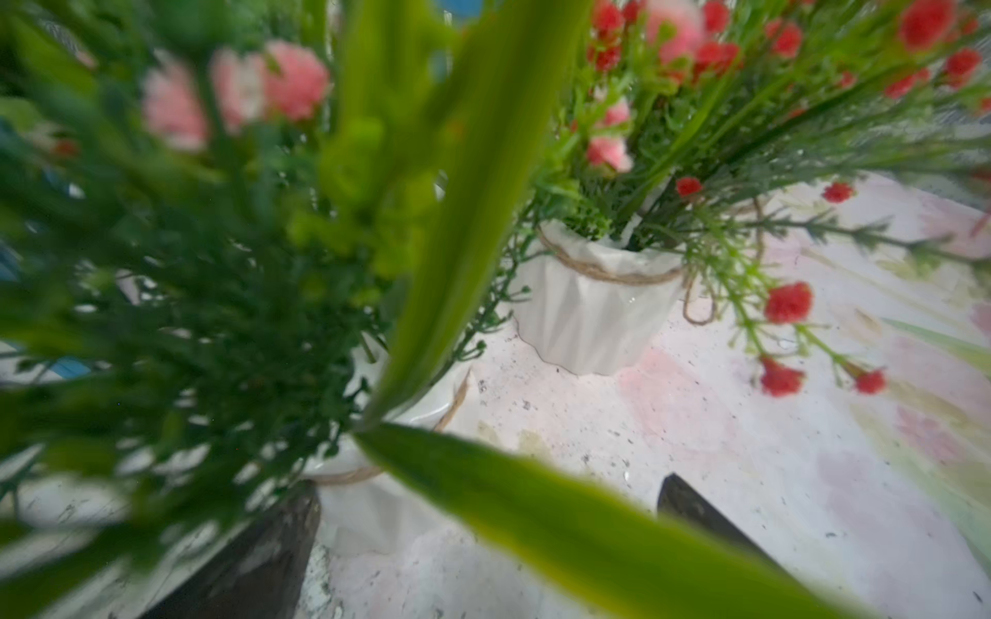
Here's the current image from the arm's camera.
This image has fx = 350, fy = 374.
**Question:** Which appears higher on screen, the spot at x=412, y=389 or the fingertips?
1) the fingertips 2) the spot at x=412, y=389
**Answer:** 2

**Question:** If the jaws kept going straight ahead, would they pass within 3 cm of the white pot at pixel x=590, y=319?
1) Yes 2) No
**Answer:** 2

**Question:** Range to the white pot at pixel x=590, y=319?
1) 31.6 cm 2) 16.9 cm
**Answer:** 2

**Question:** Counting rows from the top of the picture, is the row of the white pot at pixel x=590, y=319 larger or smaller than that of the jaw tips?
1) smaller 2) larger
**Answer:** 1

